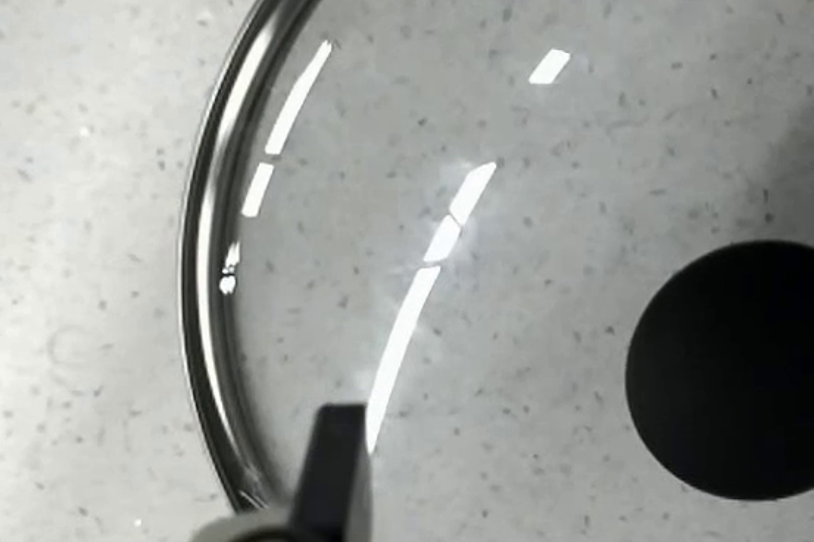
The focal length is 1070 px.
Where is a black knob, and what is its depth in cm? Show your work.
Pixel: (761, 370)
Edges: (762, 240), (762, 500)
Size in the image = 500 - 240 = 260 px
Real size ~ 5.7 cm
Depth = focal length * real size / size in the image = 1070 * 5.7 / 260 = 23.5 cm
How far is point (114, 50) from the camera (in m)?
0.279
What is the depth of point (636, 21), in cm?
27.5
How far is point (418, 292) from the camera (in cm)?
29.3
